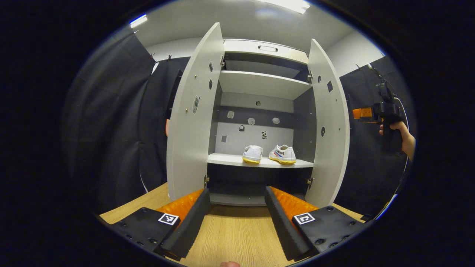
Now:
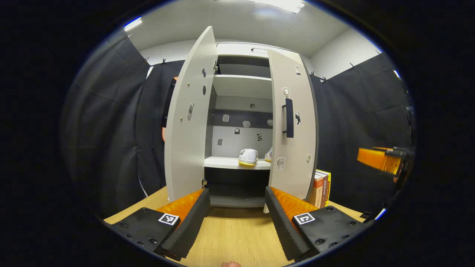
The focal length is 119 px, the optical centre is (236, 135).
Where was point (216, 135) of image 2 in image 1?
[221, 131]
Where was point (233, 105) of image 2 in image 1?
[238, 102]
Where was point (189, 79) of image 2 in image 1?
[196, 72]
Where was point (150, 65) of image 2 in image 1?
[156, 61]
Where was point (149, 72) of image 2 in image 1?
[154, 68]
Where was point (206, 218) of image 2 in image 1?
[207, 217]
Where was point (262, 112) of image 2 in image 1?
[268, 110]
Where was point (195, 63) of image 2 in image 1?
[202, 57]
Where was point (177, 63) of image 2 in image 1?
[182, 60]
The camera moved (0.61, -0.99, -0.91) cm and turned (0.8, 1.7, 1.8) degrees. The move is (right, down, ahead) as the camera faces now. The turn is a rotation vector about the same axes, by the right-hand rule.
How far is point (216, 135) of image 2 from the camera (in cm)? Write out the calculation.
In image 1: (221, 131)
Lens distortion: small
Corrected for the turn = (221, 131) rotated by (-0.8, -1.7, -1.8) degrees = (217, 133)
Disparity in y = 133 - 135 = -2 px, too small to triangulate
Estimated depth ≈ 73.7 cm
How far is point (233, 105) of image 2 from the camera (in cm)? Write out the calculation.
In image 1: (238, 102)
Lens distortion: too large to triangulate
Estimated depth ≈ 74.3 cm
